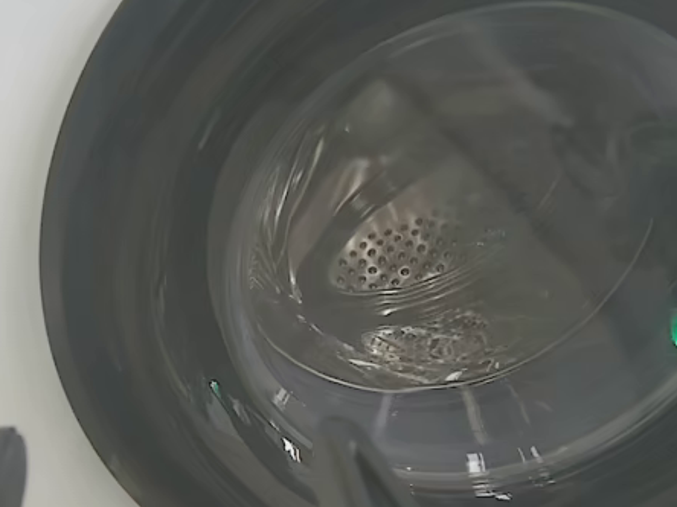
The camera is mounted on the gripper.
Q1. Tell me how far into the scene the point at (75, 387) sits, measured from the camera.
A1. ~38.9 cm

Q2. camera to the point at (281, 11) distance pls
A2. ~33.5 cm

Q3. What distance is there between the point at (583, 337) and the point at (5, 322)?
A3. ~35.5 cm

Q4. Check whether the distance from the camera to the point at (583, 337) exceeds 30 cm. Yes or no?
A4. yes

